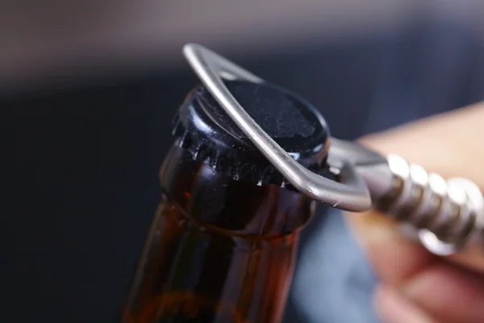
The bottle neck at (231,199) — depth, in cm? 20.1 cm
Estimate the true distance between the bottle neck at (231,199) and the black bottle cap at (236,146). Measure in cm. 1.4 cm
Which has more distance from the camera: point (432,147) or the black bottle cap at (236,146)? Point (432,147)
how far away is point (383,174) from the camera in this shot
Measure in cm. 21.5 cm
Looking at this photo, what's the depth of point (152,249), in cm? 21.8 cm
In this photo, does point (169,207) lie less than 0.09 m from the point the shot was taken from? No
